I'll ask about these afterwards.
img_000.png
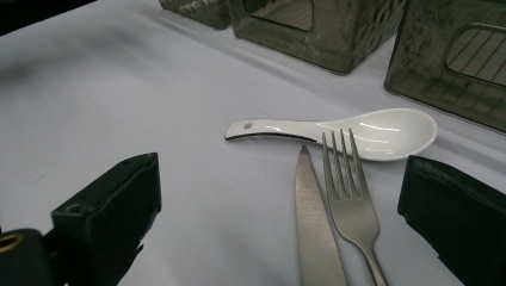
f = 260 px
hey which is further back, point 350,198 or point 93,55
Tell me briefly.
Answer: That's point 93,55.
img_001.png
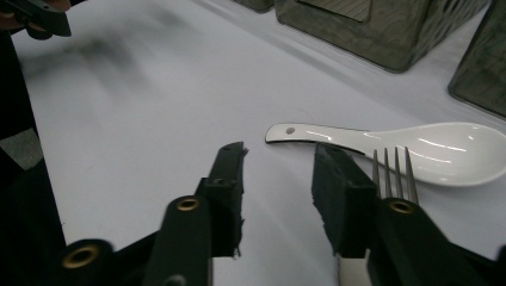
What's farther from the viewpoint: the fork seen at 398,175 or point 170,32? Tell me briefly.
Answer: That's point 170,32.
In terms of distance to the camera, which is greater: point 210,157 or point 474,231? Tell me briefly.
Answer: Point 210,157 is deeper.
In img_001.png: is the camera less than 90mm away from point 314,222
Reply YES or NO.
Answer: NO.
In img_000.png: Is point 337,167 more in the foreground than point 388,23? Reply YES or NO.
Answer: YES.
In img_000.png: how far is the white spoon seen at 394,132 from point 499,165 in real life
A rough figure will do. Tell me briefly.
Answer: Somewhere around 57mm.
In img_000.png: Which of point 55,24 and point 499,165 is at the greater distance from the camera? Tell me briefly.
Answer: My answer is point 55,24.
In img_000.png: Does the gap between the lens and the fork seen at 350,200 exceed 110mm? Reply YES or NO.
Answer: YES.
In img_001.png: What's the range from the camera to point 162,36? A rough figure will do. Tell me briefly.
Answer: Point 162,36 sits about 317mm away.
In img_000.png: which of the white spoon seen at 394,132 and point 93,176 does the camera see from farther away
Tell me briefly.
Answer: Point 93,176 is further away.
